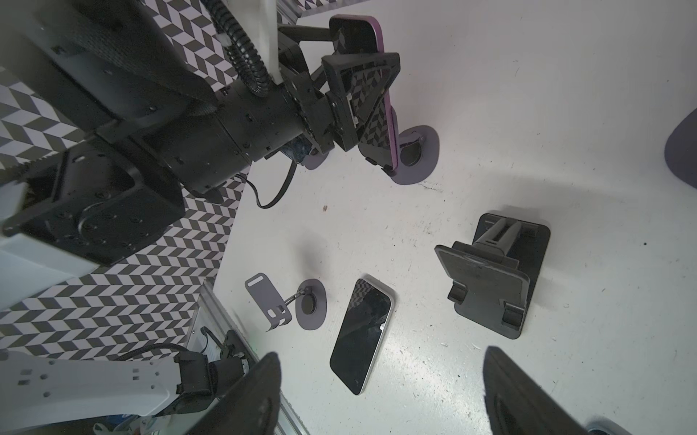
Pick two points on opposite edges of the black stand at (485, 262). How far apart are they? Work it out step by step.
Actual size ≈ 11.1 cm
Endpoints: (469, 318), (500, 216)
Size in the image = √((500 - 469)² + (318 - 216)²) = 107 px
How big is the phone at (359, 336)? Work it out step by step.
Actual size ≈ 15.1 cm
Endpoints: (344, 383), (378, 281)
Size in the image = √((378 - 344)² + (383 - 281)²) = 108 px
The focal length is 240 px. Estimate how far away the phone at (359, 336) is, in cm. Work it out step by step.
Depth = focal length × actual size / size in the image = 240 × 15.1 / 108 = 33.6 cm
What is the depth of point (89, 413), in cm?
31.9
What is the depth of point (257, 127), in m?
0.184
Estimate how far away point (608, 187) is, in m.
0.228
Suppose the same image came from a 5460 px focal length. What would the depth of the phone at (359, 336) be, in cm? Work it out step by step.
Depth = focal length × actual size / size in the image = 5460 × 15.1 / 108 = 763.4 cm
